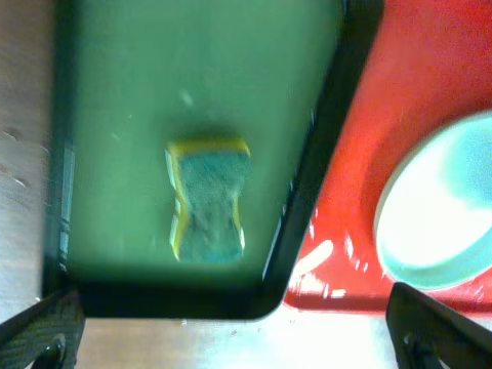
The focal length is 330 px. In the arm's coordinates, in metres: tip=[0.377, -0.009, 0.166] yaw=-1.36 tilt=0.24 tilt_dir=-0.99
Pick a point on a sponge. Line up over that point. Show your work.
Sponge: pixel (208, 163)
Spot straight below the gripper: (189, 157)
Offset right in the image: about 0.013 m
Offset up in the image: about -0.004 m
Image right, in the arm's axes = (cos(yaw), sin(yaw)) = (cos(-1.36), sin(-1.36)) = (0.209, -0.978)
Image up, in the arm's axes = (-sin(yaw), cos(yaw)) = (0.978, 0.209)
Move = offset right * image right + offset up * image up = 0.013 * (0.209, -0.978) + (-0.004) * (0.978, 0.209) = (-0.001, -0.014) m
Goal = tip + move = (0.377, -0.009) + (-0.001, -0.014) = (0.376, -0.023) m
Distance to move = sqrt((-0.001)^2 + (-0.014)^2) = 0.014 m
Lined up before moving (within 0.02 m)? 0.014 < 0.02, so yes
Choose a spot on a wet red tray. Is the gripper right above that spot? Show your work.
Wet red tray: pixel (467, 54)
Spot straight below the gripper: (189, 157)
Offset right in the image: about 0.237 m
Offset up in the image: about 0.070 m
Image right, in the arm's axes = (cos(yaw), sin(yaw)) = (cos(-1.36), sin(-1.36)) = (0.209, -0.978)
Image up, in the arm's axes = (-sin(yaw), cos(yaw)) = (0.978, 0.209)
Move = offset right * image right + offset up * image up = 0.237 * (0.209, -0.978) + 0.070 * (0.978, 0.209) = (0.118, -0.217) m
Goal = tip + move = (0.377, -0.009) + (0.118, -0.217) = (0.495, -0.226) m
Distance to move = sqrt(0.118^2 + (-0.217)^2) = 0.247 m
Lined up (within 0.02 m)? 0.247 >= 0.02, so no
